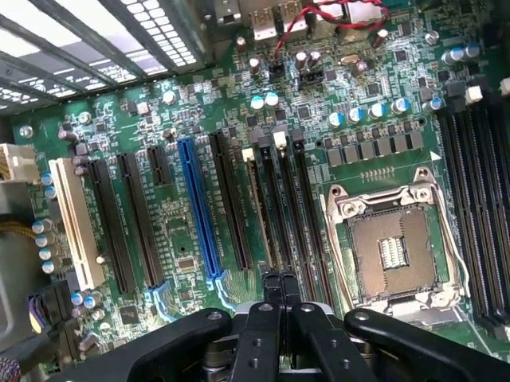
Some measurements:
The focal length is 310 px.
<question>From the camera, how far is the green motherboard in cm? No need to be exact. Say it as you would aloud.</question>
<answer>nineteen centimetres</answer>
